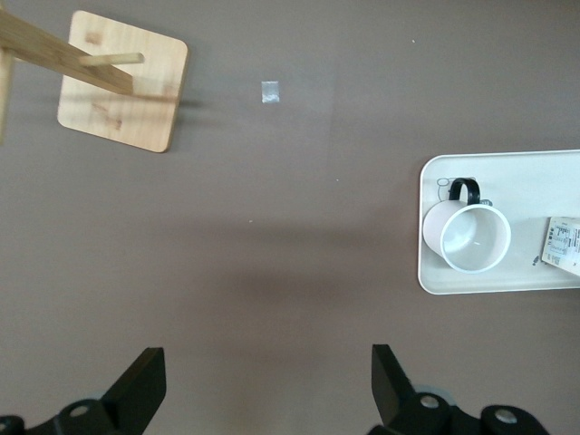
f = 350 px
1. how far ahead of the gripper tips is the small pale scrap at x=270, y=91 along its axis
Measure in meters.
I'd say 0.361m.
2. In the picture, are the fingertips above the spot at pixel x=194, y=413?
Yes.
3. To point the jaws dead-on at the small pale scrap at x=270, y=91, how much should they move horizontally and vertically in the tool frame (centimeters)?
Move the gripper 2.2cm left and 21.8cm up.
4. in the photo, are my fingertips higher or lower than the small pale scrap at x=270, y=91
In the photo, the fingertips appear lower than the small pale scrap at x=270, y=91.
